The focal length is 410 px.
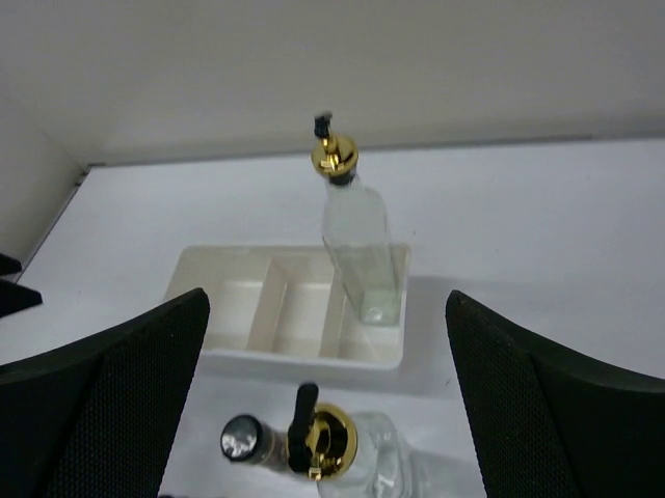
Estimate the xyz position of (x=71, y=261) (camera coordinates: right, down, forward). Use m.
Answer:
(-0.475, 0.028, 0.709)

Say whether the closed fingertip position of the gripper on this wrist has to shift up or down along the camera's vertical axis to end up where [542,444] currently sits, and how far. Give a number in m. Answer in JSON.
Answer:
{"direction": "down", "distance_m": 0.019}

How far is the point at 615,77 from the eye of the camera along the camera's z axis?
20.18 inches

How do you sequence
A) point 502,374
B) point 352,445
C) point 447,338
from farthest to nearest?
point 447,338, point 352,445, point 502,374

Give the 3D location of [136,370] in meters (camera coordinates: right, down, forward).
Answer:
(-0.050, 0.030, 0.098)

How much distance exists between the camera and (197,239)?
0.66 metres

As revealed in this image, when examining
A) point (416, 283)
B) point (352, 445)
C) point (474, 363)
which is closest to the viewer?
point (474, 363)

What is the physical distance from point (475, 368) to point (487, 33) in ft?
1.64

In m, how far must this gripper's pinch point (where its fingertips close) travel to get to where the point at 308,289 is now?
0.40

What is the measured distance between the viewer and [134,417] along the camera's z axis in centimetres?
9.8

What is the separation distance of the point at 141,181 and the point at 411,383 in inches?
25.08

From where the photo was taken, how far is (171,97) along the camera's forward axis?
673mm

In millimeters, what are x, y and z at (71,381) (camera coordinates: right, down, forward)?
(-50, 25, 75)

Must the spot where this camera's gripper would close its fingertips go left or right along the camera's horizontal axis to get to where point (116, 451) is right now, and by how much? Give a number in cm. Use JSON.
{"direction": "left", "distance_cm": 4.4}

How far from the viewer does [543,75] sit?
1.726 ft

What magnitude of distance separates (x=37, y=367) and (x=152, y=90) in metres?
0.70

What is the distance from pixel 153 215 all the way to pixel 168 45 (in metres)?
0.28

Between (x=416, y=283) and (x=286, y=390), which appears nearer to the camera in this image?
(x=286, y=390)

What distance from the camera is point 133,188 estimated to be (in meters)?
0.78

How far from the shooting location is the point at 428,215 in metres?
0.57

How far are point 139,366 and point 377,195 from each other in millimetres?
281

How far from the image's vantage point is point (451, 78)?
553 millimetres

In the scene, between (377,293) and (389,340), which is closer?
(377,293)

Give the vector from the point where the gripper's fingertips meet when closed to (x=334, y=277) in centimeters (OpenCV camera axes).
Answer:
(-0.3, 1.8, 32.9)

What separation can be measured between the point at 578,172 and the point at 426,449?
0.41 metres

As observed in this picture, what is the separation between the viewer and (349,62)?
56.1 cm

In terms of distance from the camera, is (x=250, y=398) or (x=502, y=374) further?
(x=250, y=398)
